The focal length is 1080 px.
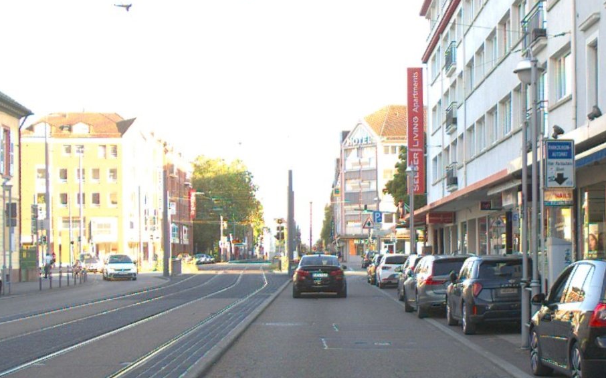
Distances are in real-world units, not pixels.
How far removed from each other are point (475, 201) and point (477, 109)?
15.2 feet

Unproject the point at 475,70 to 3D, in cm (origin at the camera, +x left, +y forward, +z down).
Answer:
(-748, 4669, -489)

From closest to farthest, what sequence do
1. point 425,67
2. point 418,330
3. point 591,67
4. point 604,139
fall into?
point 604,139
point 418,330
point 591,67
point 425,67

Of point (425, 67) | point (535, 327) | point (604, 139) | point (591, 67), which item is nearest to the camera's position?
point (535, 327)

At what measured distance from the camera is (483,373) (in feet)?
46.4

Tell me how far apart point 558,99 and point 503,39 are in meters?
9.67

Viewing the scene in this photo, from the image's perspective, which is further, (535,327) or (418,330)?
(418,330)

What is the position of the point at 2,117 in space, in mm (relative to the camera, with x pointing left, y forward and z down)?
(15418, 56564, -3494)

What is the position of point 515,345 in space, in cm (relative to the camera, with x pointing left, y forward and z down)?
(-352, 1768, 247)

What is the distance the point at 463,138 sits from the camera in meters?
52.5

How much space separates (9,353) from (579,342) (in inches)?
352

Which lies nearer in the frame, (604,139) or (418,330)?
(604,139)

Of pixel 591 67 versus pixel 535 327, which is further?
pixel 591 67

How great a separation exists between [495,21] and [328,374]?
2946 cm

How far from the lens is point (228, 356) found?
16.2 meters

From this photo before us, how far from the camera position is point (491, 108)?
139ft

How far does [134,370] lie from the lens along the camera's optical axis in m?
13.7

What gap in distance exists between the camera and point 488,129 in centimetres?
4348

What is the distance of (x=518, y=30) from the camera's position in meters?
37.7

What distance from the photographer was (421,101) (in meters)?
67.2

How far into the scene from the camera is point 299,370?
46.9 feet

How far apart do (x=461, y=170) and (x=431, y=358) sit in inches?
1407

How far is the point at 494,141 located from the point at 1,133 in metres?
26.3
